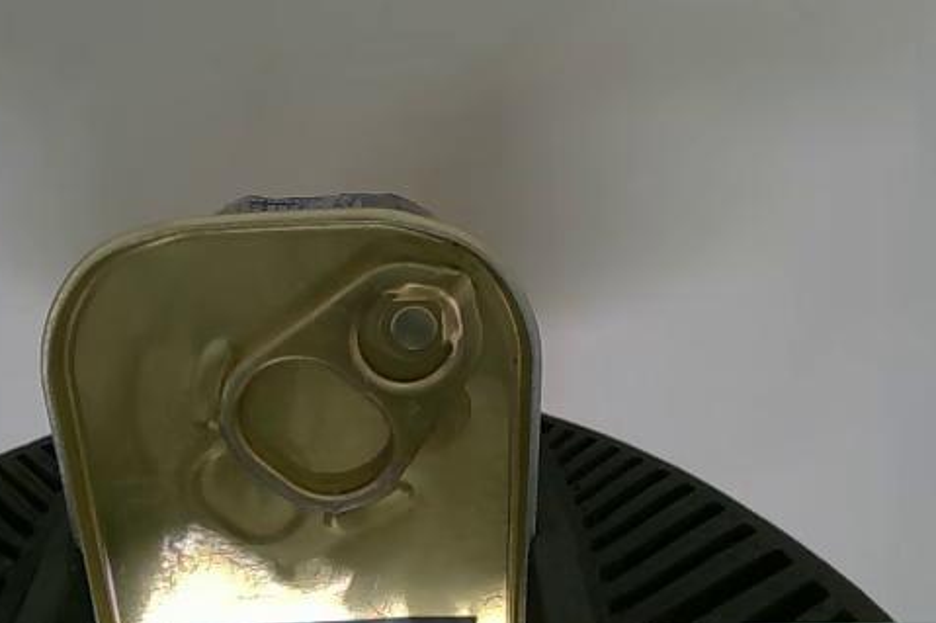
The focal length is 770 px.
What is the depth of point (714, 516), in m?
0.09
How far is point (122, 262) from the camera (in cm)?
8.1
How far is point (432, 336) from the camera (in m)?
0.08
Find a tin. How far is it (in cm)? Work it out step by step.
Position in the image: (319, 563)
Edge pixels: (75, 527), (532, 527)
Span in pixels = 532 - 75 = 457 px
Actual span ≈ 5.2 cm
Distance = focal length · actual span / span in pixels = 770 · 5.2 / 457 = 8.8 cm
